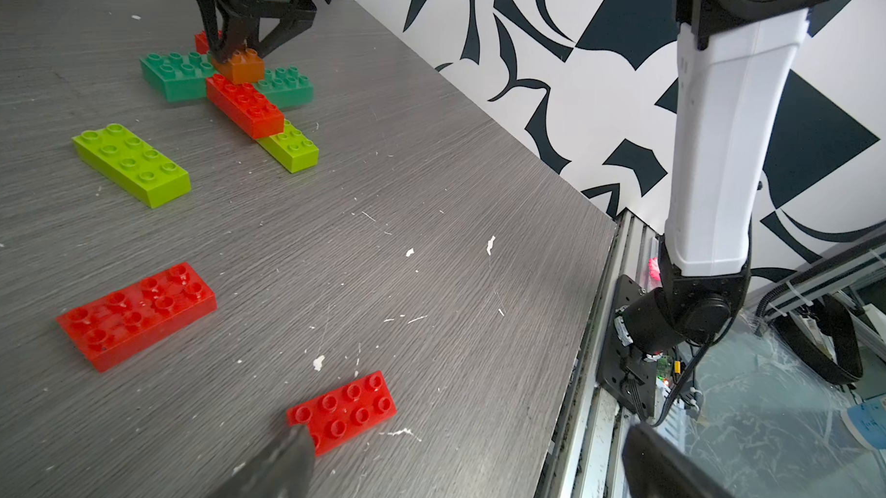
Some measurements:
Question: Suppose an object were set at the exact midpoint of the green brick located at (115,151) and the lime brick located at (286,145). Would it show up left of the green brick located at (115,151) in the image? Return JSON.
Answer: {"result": "no"}

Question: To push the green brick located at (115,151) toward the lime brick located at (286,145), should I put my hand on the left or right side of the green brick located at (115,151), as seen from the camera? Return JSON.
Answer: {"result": "left"}

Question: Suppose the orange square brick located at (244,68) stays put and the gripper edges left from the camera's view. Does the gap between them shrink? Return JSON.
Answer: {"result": "yes"}

